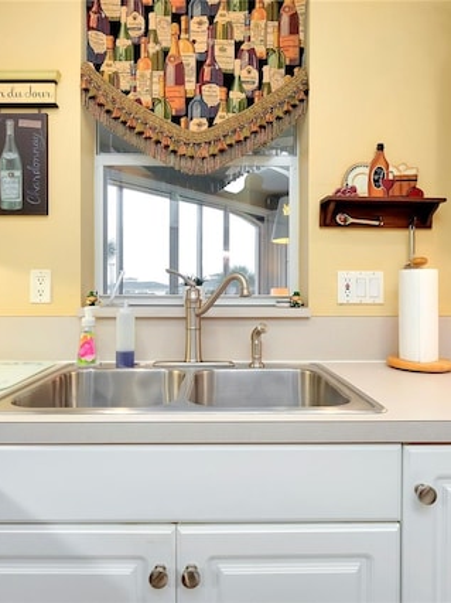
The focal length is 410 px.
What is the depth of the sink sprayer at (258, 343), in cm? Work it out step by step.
Endpoints: (259, 323), (256, 368)
Physical size ≈ 15.4 cm
Size in pixels = √((259 − 256)² + (368 − 323)²) = 45 px
Distance from the camera = focal length × physical size / size in pixels = 410 × 15.4 / 45 = 140.3 cm
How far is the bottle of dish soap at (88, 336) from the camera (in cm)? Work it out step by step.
Endpoints: (89, 306), (86, 366)
Physical size ≈ 20.2 cm
Size in pixels = √((89 − 86)² + (366 − 306)²) = 60 px
Distance from the camera = focal length × physical size / size in pixels = 410 × 20.2 / 60 = 138.0 cm
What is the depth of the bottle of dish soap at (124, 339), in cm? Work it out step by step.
Endpoints: (125, 301), (125, 367)
Physical size ≈ 22.3 cm
Size in pixels = 367 − 301 = 66 px
Distance from the camera = focal length × physical size / size in pixels = 410 × 22.3 / 66 = 138.5 cm
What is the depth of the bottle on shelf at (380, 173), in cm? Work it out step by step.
Endpoints: (378, 142), (378, 197)
Physical size ≈ 18.7 cm
Size in pixels = 197 − 142 = 55 px
Distance from the camera = focal length × physical size / size in pixels = 410 × 18.7 / 55 = 139.4 cm
